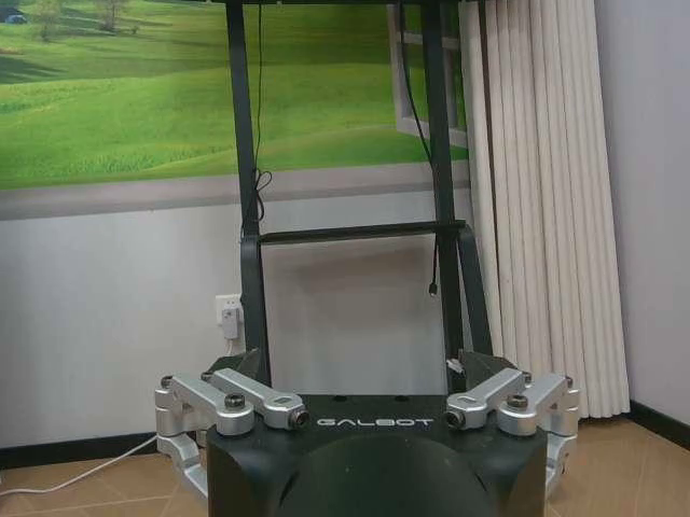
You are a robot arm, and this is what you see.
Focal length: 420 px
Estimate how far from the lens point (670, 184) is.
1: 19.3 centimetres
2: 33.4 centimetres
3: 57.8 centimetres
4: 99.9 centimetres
4
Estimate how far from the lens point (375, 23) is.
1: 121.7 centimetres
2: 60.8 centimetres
1
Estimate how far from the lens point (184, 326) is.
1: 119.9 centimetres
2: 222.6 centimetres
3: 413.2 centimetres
1
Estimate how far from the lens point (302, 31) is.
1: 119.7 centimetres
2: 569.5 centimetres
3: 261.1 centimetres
1
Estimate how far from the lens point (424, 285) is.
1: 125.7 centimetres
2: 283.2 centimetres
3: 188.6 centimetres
1
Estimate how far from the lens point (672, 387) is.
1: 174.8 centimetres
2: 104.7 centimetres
2
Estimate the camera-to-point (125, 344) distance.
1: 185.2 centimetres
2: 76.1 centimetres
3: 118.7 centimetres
3
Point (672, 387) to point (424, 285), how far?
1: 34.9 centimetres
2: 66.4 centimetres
2
